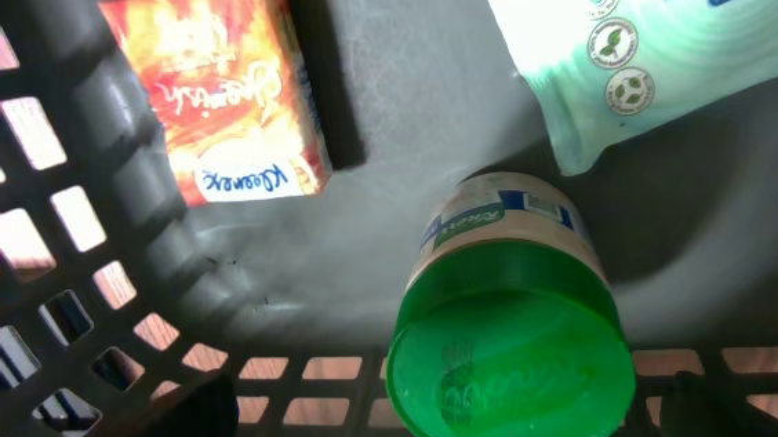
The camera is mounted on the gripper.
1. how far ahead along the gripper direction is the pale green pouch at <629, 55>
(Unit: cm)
Estimated 7.5 centimetres.
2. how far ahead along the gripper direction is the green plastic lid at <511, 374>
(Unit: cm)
Estimated 1.9 centimetres.
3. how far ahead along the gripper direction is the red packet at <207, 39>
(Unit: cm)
Estimated 8.1 centimetres.
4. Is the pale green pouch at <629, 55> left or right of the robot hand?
Easy: right.
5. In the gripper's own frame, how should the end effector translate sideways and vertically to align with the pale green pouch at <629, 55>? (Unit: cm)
Shift 5.7 centimetres to the right and 6.2 centimetres up.
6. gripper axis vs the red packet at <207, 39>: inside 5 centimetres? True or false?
false
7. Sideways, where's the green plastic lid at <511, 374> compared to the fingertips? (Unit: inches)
Estimate: 0.7 inches to the right.
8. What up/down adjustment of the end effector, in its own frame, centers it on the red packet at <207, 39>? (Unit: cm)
For the arm to point straight at the red packet at <207, 39>, its up/down shift in the end effector's frame is 6.7 centimetres up.
